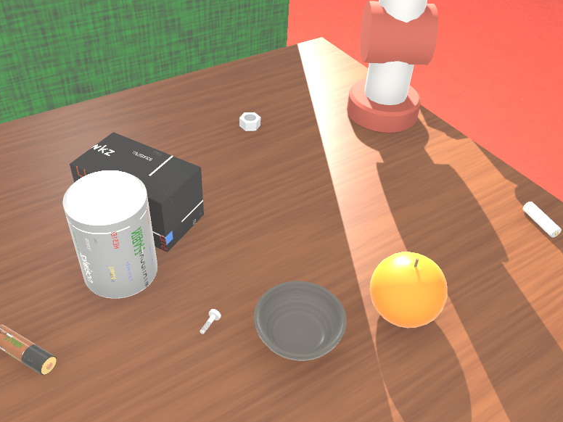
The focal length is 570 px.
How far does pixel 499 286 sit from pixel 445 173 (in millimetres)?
189

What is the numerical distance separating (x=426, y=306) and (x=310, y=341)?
11.2 centimetres

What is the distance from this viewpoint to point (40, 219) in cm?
64.7

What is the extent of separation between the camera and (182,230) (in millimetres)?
630

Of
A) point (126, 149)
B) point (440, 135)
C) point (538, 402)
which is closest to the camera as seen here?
point (538, 402)

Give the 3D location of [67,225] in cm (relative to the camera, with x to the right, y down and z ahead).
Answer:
(-24.0, 1.7, 64.1)

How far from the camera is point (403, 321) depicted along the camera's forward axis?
531 mm

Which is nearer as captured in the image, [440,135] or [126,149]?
[126,149]

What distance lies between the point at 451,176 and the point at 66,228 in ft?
1.56

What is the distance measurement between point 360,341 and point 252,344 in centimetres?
10.3

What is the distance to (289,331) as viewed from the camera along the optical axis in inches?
21.54

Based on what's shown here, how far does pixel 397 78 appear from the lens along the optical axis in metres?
0.77

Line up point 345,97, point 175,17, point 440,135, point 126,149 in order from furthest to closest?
point 175,17 > point 345,97 > point 440,135 > point 126,149

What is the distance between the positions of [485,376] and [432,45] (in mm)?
413

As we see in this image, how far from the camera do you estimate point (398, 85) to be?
2.540 feet

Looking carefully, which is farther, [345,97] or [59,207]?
[345,97]

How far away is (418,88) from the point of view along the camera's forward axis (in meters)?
2.56

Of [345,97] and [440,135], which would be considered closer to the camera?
[440,135]

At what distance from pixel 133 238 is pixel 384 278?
0.768 feet

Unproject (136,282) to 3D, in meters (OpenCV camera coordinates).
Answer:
(-0.142, 0.070, 0.562)

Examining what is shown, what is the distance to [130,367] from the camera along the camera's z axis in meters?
0.52

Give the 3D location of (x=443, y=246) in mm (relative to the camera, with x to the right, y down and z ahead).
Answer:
(184, 40, 647)

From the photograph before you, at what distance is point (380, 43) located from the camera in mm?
720
